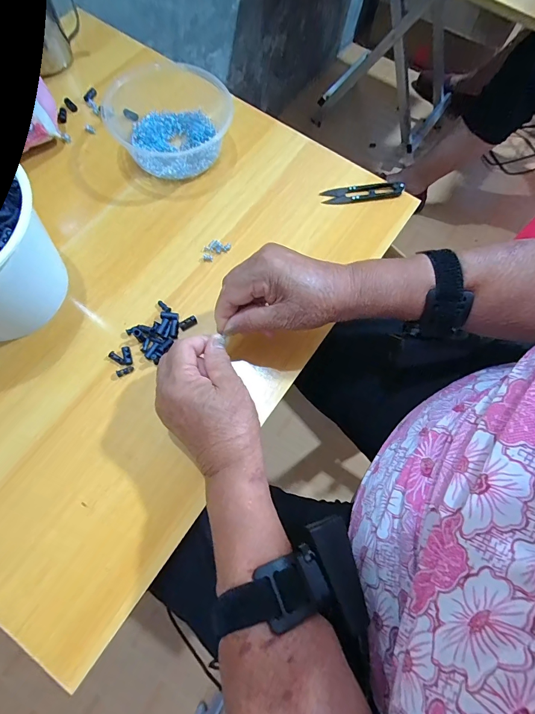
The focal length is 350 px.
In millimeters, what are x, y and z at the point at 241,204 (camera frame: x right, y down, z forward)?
(-31, -181, 416)

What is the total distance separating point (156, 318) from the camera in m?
0.371

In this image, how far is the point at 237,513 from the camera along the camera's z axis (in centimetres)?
24.1

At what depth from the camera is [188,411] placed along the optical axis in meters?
0.270

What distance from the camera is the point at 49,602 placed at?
0.951ft

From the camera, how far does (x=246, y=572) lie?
8.75 inches

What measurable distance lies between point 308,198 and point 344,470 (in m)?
0.612

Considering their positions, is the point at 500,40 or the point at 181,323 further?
the point at 500,40

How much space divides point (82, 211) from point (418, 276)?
1.233ft

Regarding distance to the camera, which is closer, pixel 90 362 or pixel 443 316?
pixel 443 316

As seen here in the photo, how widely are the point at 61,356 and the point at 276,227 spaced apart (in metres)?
0.273

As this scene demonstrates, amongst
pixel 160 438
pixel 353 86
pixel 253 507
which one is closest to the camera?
pixel 253 507

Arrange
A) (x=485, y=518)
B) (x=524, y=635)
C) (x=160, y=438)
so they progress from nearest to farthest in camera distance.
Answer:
(x=524, y=635) → (x=485, y=518) → (x=160, y=438)

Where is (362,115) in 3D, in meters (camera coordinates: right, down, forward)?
(0.300, -0.763, 1.104)

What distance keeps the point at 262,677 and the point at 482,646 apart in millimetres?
116

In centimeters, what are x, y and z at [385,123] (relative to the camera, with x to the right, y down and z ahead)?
(38.7, -76.3, 114.0)

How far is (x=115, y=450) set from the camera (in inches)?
13.00

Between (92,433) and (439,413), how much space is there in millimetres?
317

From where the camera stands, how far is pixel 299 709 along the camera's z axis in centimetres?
18.2

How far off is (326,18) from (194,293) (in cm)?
115.7

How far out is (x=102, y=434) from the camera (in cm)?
33.5

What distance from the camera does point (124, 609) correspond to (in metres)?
0.288

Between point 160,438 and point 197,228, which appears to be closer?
point 160,438
